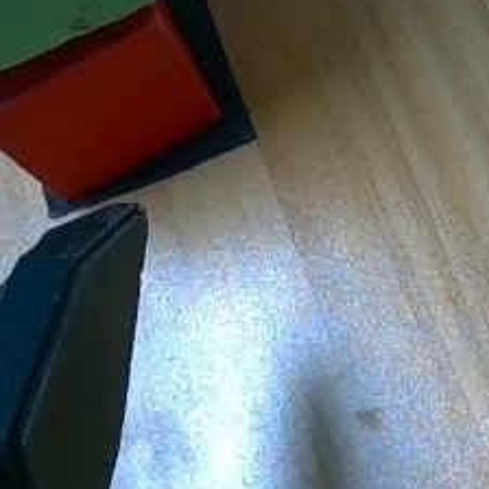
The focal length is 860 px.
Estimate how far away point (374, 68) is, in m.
0.189
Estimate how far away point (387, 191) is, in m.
0.176
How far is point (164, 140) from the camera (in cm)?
18.6
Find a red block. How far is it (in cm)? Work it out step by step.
Position in the image: (94, 99)
Opposite edges: (2, 151), (194, 63)
Apparent size = sqrt((194 - 2)^2 + (151 - 63)^2) = 211 px
Physical size ≈ 4.1 cm
Depth = focal length * physical size / apparent size = 860 * 4.1 / 211 = 16.7 cm
